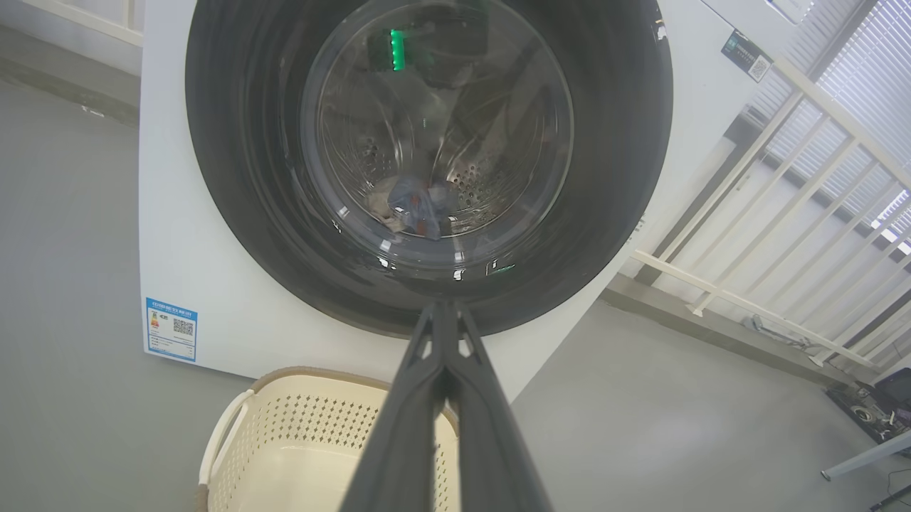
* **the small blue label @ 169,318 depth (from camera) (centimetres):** 45.5
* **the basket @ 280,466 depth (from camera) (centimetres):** 45.6
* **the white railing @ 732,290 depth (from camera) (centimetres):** 159.5
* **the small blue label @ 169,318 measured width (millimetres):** 70
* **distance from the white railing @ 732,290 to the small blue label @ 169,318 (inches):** 80.5
